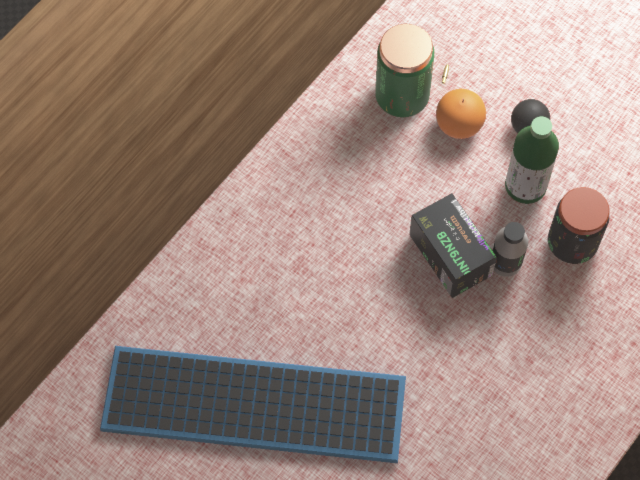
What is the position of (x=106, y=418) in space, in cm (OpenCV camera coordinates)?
(-31.0, 25.9, 213.2)

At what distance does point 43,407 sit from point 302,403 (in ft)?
1.25

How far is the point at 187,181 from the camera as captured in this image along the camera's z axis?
9.321 feet

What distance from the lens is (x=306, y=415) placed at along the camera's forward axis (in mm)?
2128

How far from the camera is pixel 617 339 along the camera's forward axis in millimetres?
2189

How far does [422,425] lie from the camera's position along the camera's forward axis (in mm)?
2138

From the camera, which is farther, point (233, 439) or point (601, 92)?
point (601, 92)

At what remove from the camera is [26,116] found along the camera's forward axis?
216.0 cm

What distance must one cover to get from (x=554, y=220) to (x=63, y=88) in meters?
0.76

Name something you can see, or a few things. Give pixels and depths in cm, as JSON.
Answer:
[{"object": "jar", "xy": [578, 225], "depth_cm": 213.5}, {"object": "bottle", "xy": [510, 249], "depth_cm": 215.2}]

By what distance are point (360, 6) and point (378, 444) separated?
123.4cm

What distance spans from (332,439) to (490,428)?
23.1cm

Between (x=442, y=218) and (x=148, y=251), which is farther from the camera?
(x=148, y=251)

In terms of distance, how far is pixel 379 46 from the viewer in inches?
88.35

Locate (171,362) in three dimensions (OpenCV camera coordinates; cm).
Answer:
(-21.9, 18.1, 216.3)

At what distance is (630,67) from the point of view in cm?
237.9

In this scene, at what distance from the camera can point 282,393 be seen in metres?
2.14

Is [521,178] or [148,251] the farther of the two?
[148,251]
